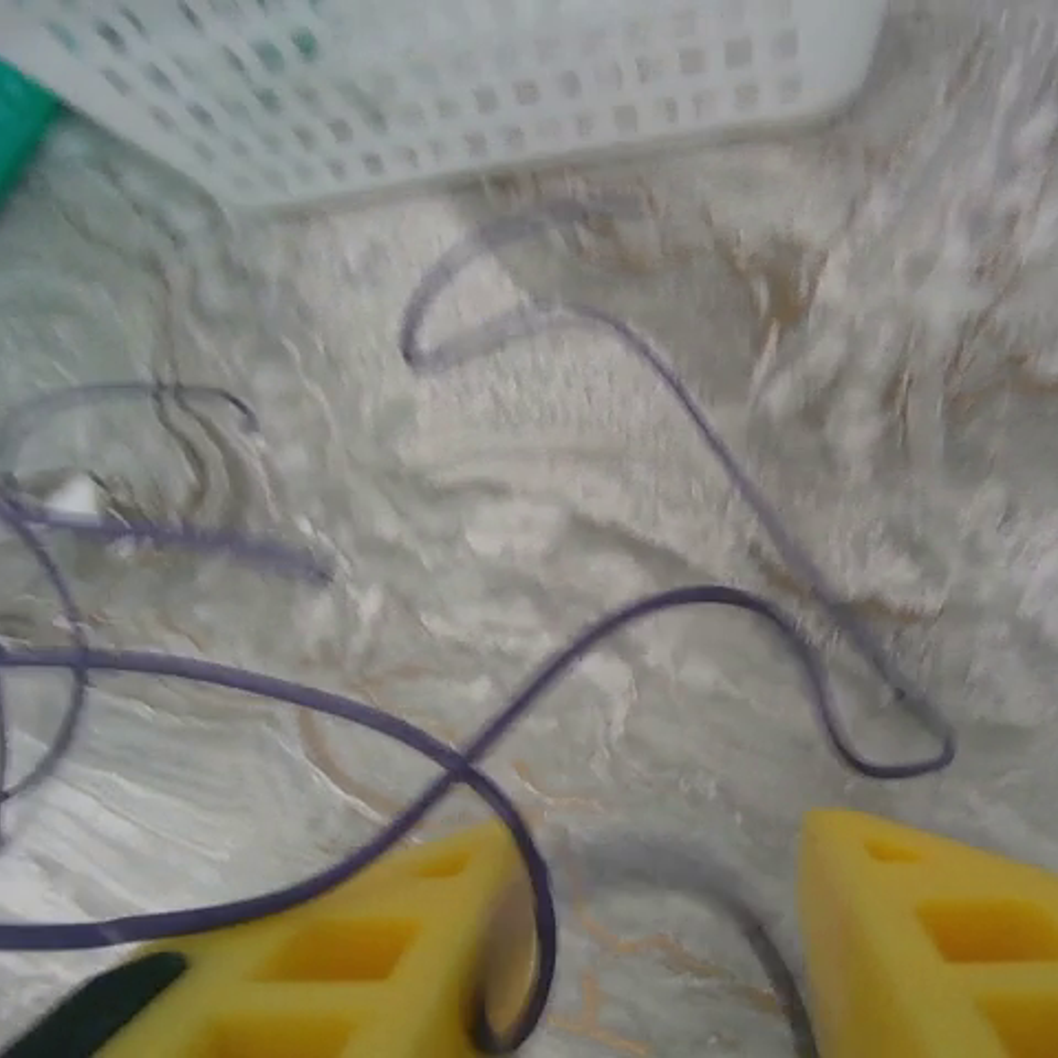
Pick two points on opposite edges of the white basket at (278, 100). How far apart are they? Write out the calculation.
Physical span ≈ 19.5 cm
Edge pixels: (69, 103), (845, 103)
Span in the image = 845 - 69 = 776 px
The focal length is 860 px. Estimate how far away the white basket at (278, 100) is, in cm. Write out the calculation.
Depth = focal length × physical span / span in the image = 860 × 19.5 / 776 = 21.6 cm
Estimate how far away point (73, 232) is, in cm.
29.3
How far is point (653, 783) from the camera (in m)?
0.163
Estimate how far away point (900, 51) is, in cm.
23.5
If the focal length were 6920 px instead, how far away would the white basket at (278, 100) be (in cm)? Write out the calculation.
Depth = focal length × physical span / span in the image = 6920 × 19.5 / 776 = 173.9 cm
